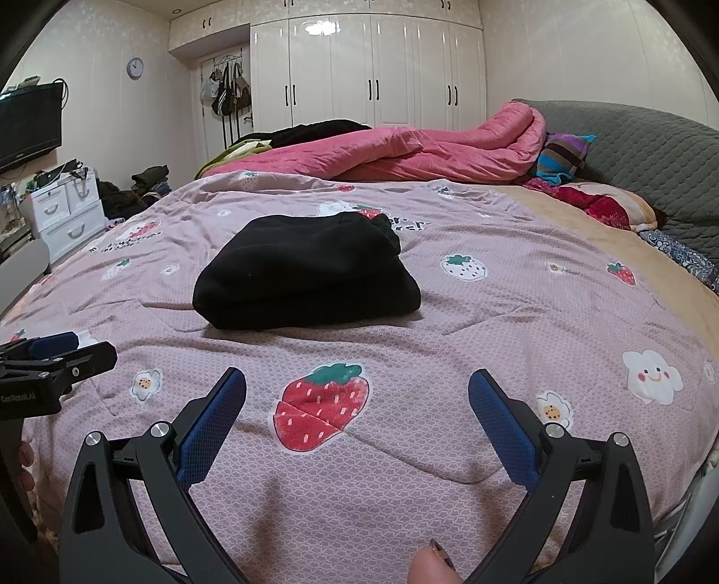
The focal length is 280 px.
folded black garment pixel - column 306, row 274
the strawberry-print bedspread at column 494, row 315 range from camera - 0.24 m.
